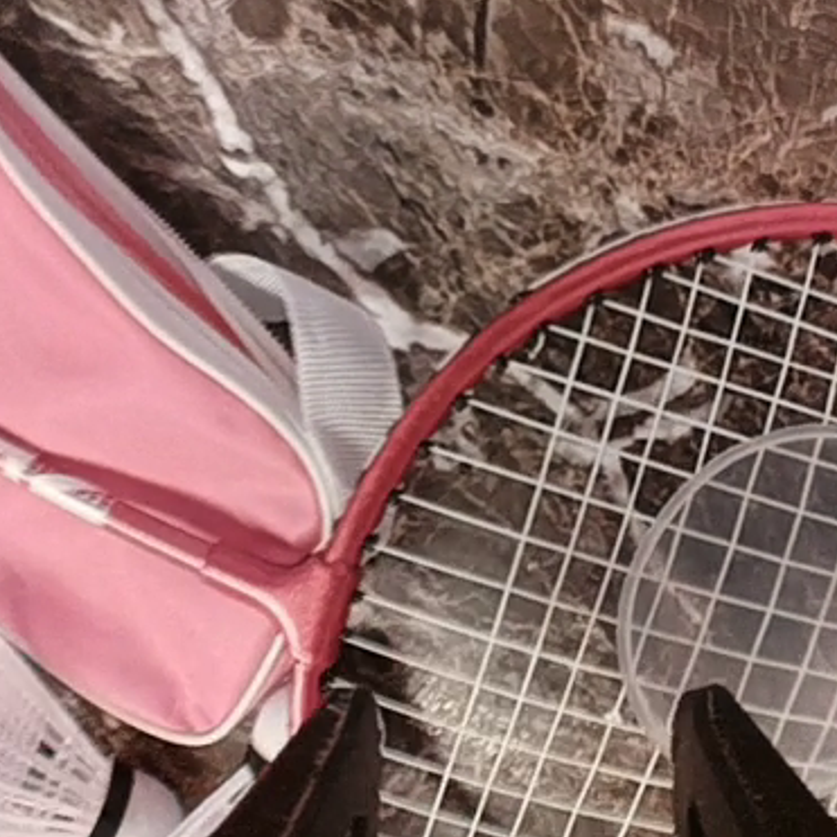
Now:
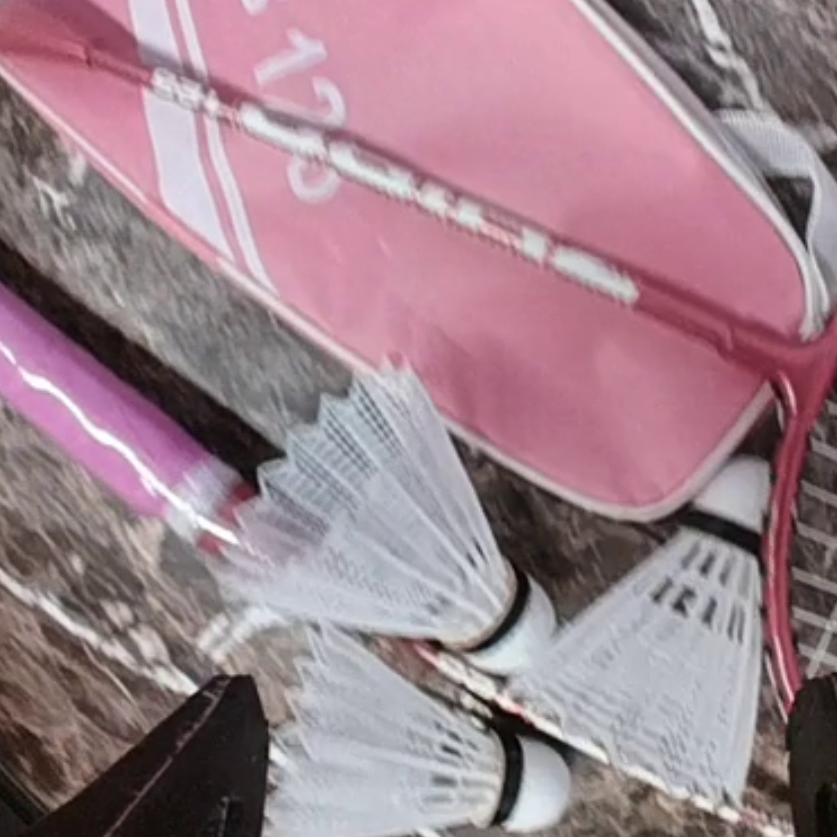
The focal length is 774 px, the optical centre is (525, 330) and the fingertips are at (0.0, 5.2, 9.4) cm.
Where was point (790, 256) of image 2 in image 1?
[287, 447]
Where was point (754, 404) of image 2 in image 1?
[277, 632]
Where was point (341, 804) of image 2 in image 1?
out of view
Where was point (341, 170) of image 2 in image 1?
out of view
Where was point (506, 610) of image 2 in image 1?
[103, 822]
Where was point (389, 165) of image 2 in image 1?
out of view
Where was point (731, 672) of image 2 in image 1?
out of view
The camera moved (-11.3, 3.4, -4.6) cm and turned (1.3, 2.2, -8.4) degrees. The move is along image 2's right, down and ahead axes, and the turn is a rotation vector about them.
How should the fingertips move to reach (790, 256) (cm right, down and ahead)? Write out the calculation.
Match in image 1: (287, 447)
Lens distortion: small
With the camera's turn undone = (287, 447) rotated by (-1.3, -2.2, 8.4) degrees = (237, 428)
Shift in x = 237 - 790 = -553 px
Pixels from centre = 237 - 525 = -288 px
Depth = (focal length * move right - pixels from centre * move ahead) / shift = (774 * (-11.3) - (-288) * (-4.6)) / (-553) = (-8746.2 - 1324.8) / (-553) = -10071 / (-553) = 18.2 cm
Right of the camera ≈ 6.6 cm
Down from the camera ≈ -1.8 cm
Offset = (right, down, depth) - fingertips = (6.6, -1.8, 18.2) - (0.0, 5.2, 9.4) = (6.6, -7.0, 8.8) cm
Between the fingers? no
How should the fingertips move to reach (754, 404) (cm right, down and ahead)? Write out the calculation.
Match in image 1: (277, 632)
Lens distortion: noticeable, but triangulation still works here
With the camera's turn undone = (277, 632) rotated by (-1.3, -2.2, 8.4) degrees = (198, 614)
Shift in x = 198 - 754 = -556 px
Pixels from centre = 198 - 525 = -327 px
Depth = (focal length * move right - pixels from centre * move ahead) / shift = (774 * (-11.3) - (-327) * (-4.6)) / (-556) = (-8746.2 - 1504.2) / (-556) = -10250.4 / (-556) = 18.4 cm
Right of the camera ≈ 5.6 cm
Down from the camera ≈ 1.8 cm
Offset = (right, down, depth) - fingertips = (5.6, 1.8, 18.4) - (0.0, 5.2, 9.4) = (5.6, -3.4, 9.0) cm
Between the fingers? no
